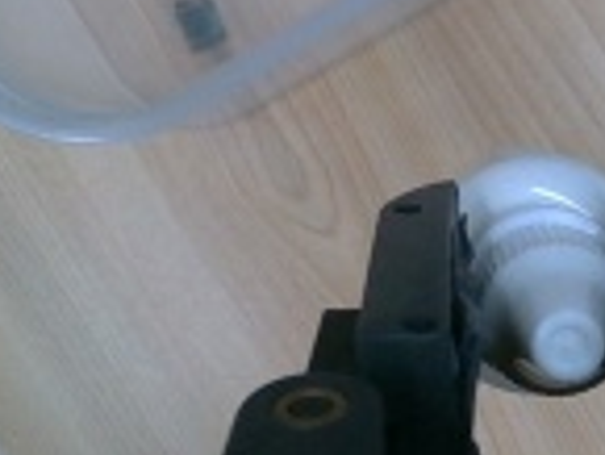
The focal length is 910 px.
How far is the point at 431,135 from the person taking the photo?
26.6cm

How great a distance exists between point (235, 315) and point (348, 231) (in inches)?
1.62

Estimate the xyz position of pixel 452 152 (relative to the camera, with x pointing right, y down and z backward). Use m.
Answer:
(0.045, -0.022, -0.266)

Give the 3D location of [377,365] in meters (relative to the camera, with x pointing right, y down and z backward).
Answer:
(0.006, 0.011, -0.076)

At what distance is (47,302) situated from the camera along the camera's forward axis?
11.06 inches

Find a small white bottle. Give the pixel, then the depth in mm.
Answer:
(544, 265), 90 mm

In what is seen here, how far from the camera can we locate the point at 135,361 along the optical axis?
280mm

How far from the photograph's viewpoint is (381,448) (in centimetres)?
6.6

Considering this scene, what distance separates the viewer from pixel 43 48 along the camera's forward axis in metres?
0.274

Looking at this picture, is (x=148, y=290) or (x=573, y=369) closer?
(x=573, y=369)

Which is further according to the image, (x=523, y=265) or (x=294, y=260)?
(x=294, y=260)

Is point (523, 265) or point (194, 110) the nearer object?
point (523, 265)

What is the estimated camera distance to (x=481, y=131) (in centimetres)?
26.5

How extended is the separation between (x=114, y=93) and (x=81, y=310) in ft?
0.209

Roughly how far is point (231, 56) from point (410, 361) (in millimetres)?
204

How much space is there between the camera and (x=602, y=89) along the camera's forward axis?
26.0cm

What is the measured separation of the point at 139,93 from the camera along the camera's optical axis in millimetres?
273

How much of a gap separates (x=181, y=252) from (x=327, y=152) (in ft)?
0.169
